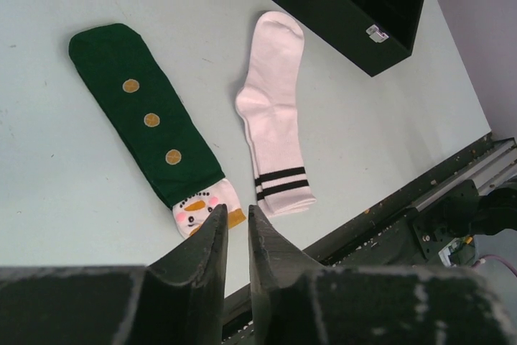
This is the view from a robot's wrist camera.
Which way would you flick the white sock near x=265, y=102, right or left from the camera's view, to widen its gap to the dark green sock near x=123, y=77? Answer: right
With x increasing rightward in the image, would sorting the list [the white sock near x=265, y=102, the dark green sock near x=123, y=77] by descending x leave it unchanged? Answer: yes
